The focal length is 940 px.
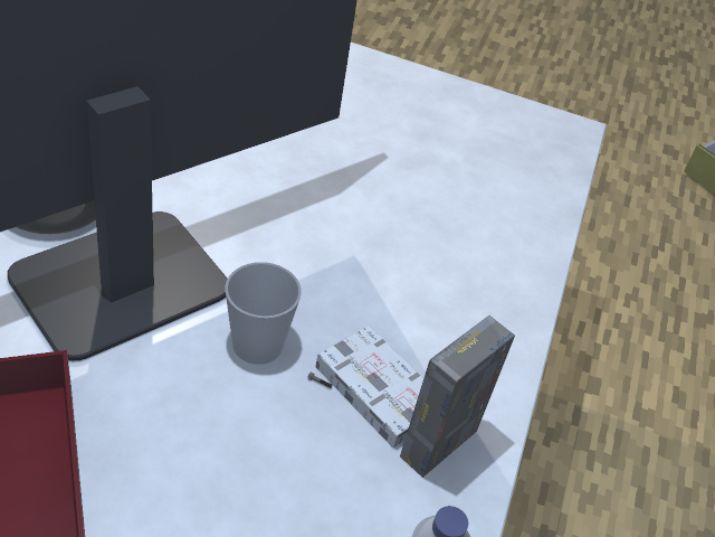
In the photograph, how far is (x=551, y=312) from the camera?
1.200 metres

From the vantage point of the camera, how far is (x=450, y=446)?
3.310 feet

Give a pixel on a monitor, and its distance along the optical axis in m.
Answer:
[104,134], 0.927 m

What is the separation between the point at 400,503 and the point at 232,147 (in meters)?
0.446

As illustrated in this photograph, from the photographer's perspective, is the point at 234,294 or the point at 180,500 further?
the point at 234,294

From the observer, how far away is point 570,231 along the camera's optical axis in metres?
1.318

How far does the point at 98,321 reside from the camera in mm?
1076

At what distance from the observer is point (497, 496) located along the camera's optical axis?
39.28 inches

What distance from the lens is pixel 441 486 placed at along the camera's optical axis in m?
0.997

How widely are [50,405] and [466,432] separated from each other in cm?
44.4

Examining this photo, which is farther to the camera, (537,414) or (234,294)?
(537,414)

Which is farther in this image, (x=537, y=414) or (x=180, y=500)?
(x=537, y=414)

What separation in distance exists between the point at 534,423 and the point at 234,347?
92.7cm

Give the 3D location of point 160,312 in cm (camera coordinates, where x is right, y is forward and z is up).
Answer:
(-22.9, 109.7, -5.1)

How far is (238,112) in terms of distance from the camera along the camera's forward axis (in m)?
1.061

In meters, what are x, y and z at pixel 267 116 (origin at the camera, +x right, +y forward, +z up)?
(-0.105, 1.096, 0.177)

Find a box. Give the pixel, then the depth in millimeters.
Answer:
(373, 382), 1051 millimeters

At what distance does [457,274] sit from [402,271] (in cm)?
7.3

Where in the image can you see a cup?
(260,299)

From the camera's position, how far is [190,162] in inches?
41.99
